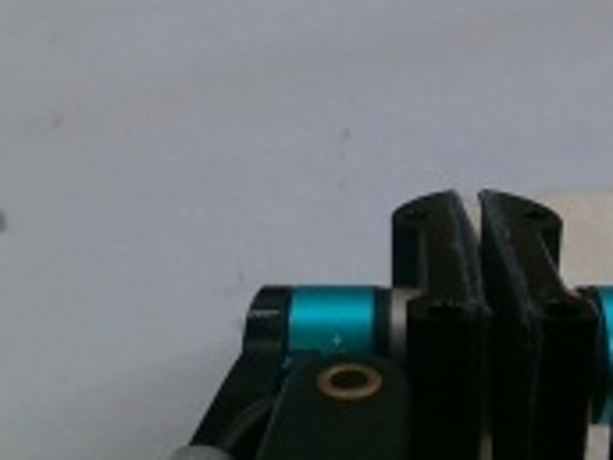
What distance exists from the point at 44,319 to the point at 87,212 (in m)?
0.029

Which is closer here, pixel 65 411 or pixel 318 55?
pixel 65 411

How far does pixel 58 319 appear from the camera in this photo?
0.162 metres

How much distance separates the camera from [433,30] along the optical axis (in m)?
0.234

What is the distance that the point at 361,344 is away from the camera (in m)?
0.082

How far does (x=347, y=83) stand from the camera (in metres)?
0.215

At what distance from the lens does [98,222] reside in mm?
178

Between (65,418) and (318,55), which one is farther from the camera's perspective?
(318,55)

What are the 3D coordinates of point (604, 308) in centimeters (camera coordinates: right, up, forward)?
(3.2, -0.8, 7.9)

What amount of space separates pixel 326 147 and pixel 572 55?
90 mm

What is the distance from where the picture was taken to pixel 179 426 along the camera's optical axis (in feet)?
0.488

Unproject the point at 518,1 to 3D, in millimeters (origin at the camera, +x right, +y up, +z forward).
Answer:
(70, 75, 248)

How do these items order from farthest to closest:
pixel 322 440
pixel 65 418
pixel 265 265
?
1. pixel 265 265
2. pixel 65 418
3. pixel 322 440

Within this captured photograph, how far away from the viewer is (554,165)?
7.87 inches

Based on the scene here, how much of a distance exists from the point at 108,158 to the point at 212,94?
0.111 feet

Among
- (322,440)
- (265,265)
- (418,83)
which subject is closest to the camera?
(322,440)

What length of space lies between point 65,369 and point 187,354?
0.075 ft

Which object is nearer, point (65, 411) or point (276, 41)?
point (65, 411)

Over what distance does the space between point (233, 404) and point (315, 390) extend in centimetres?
1.1

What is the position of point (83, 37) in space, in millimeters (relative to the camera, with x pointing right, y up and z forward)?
(-60, 53, 219)

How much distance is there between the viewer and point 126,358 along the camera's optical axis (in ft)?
0.516

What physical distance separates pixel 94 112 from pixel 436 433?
0.484 feet

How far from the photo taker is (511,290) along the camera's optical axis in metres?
0.082
